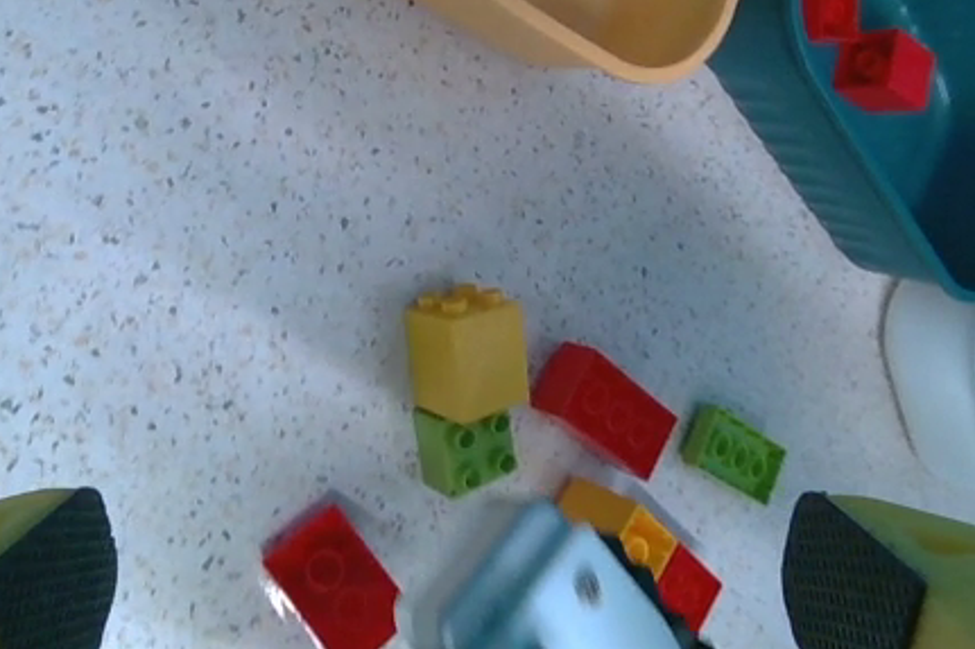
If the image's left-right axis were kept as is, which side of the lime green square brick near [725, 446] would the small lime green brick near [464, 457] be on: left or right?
left
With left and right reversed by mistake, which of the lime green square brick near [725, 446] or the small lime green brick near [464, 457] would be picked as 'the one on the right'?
the small lime green brick
